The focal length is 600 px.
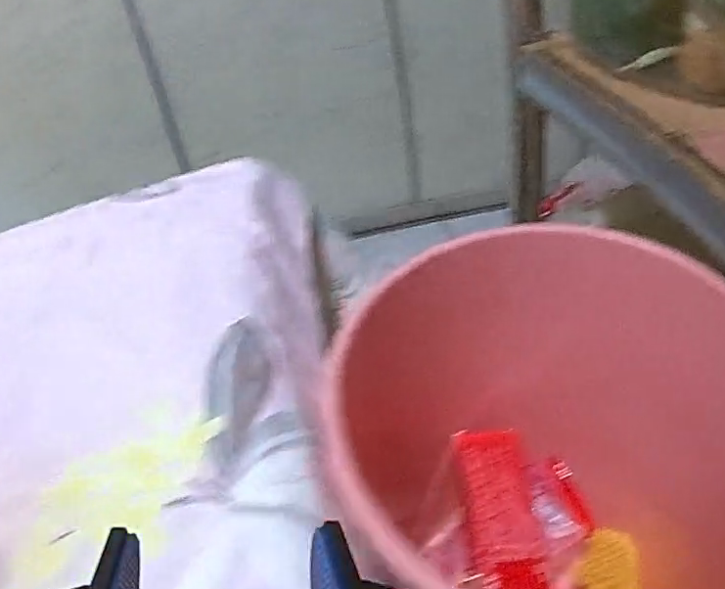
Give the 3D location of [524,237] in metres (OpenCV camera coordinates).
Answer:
(0.088, -0.032, 0.318)

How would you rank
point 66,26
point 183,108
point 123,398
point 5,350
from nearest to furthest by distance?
point 123,398, point 5,350, point 66,26, point 183,108

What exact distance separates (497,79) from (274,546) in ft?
3.376

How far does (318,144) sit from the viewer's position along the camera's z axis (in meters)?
1.043

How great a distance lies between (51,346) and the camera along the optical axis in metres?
0.298

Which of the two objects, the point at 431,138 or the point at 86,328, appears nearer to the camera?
the point at 86,328

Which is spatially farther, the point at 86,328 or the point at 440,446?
the point at 440,446

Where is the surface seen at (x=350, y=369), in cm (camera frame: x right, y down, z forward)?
(-0.5, 3.2, 25.9)

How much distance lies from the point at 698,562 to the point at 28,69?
40.49 inches

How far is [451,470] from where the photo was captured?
371 millimetres

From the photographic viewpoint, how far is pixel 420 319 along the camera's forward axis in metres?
0.309

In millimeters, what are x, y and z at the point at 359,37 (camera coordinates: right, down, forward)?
(13, -429, 945)

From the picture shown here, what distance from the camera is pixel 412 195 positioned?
1.158 meters

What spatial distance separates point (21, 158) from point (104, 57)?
234mm

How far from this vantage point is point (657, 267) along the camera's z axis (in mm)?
298

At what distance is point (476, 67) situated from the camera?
102.4 cm

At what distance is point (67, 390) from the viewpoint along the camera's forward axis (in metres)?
0.272

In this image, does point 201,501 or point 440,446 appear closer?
point 201,501

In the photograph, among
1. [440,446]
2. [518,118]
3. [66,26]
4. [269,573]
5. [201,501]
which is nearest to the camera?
[269,573]

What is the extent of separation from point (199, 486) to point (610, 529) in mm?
286

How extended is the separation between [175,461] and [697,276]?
0.273 m

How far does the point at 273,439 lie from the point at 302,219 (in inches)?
7.93

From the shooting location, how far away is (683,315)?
0.294 m
